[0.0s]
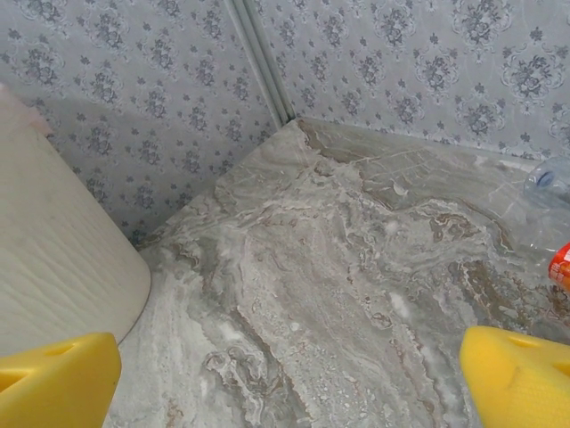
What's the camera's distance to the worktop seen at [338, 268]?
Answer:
approximately 42.0 cm
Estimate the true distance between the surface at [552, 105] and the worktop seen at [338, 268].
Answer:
approximately 31.2 cm
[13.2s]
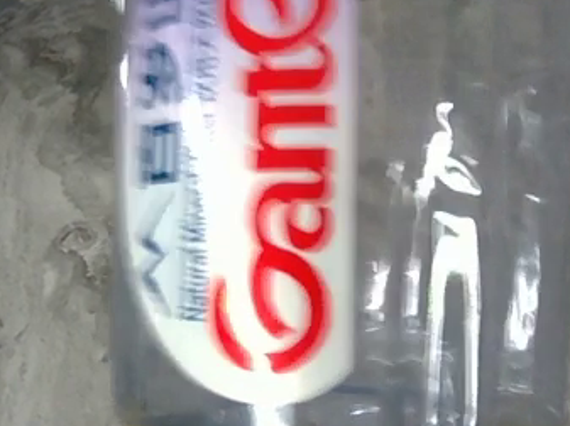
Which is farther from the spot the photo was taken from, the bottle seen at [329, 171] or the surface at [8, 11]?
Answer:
the surface at [8, 11]
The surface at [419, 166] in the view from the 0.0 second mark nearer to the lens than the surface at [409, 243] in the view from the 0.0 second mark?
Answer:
no
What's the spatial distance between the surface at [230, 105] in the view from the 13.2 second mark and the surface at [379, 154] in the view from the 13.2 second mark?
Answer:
approximately 1.5 cm
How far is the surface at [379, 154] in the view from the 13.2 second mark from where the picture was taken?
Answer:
approximately 6.5 cm
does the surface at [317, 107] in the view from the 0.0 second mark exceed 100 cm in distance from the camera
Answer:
no
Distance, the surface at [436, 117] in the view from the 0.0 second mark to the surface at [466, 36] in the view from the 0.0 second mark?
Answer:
approximately 13.0 cm
